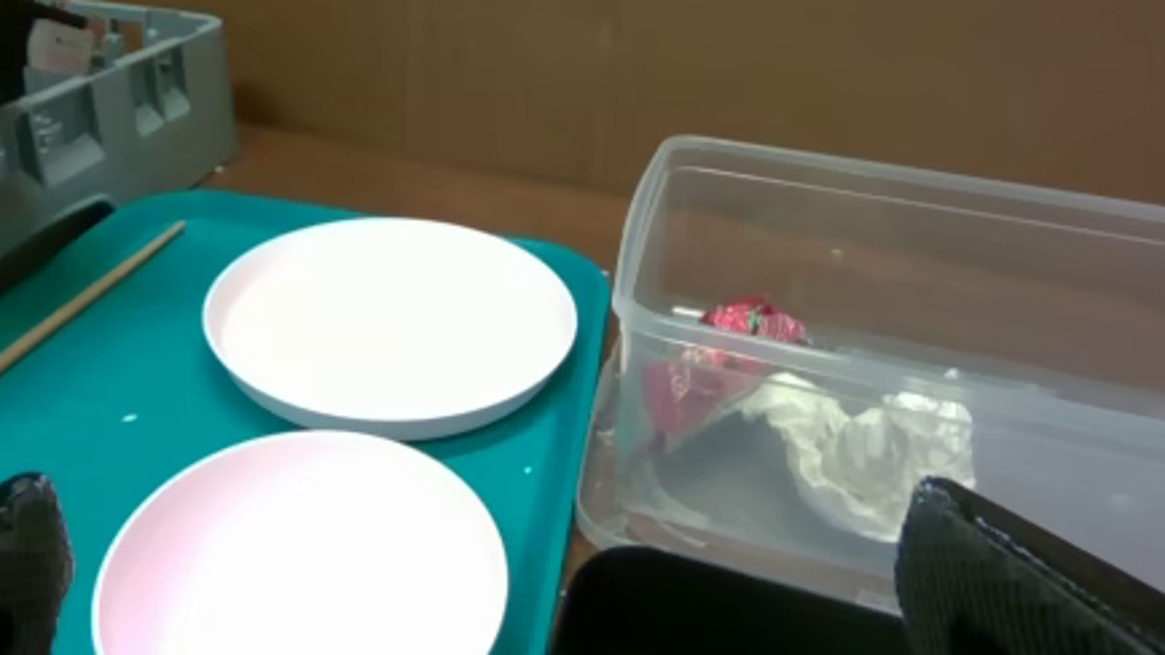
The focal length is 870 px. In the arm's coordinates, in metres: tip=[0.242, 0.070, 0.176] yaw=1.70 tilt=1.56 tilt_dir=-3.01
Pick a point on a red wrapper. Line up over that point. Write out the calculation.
Red wrapper: pixel (691, 385)
Spot straight below the gripper: below the picture
Offset right in the picture ≈ 0.081 m
Offset up in the picture ≈ 0.178 m
Picture right, in the arm's axes = (cos(yaw), sin(yaw)) = (cos(1.70), sin(1.70)) = (-0.129, 0.992)
Picture up, in the arm's axes = (-sin(yaw), cos(yaw)) = (-0.992, -0.129)
Move = offset right × picture right + offset up × picture up = 0.081 × (-0.129, 0.992) + 0.178 × (-0.992, -0.129) = (-0.187, 0.057) m
New position = tip + move = (0.242, 0.070) + (-0.187, 0.057) = (0.055, 0.127) m
Length of the move = √((-0.187)² + 0.057²) = 0.195 m
Lined up before the move (within 0.02 m)? 0.195 ≥ 0.02, so no
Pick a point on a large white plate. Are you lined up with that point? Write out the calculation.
Large white plate: pixel (387, 323)
Spot straight below the gripper: below the picture
Offset right in the picture ≈ -0.038 m
Offset up in the picture ≈ 0.312 m
Picture right, in the arm's axes = (cos(yaw), sin(yaw)) = (cos(1.70), sin(1.70)) = (-0.129, 0.992)
Picture up, in the arm's axes = (-sin(yaw), cos(yaw)) = (-0.992, -0.129)
Move = offset right × picture right + offset up × picture up = -0.038 × (-0.129, 0.992) + 0.312 × (-0.992, -0.129) = (-0.305, -0.078) m
New position = tip + move = (0.242, 0.070) + (-0.305, -0.078) = (-0.063, -0.008) m
Length of the move = √((-0.305)² + (-0.078)²) = 0.315 m
Lined up (within 0.02 m)? 0.315 ≥ 0.02, so no
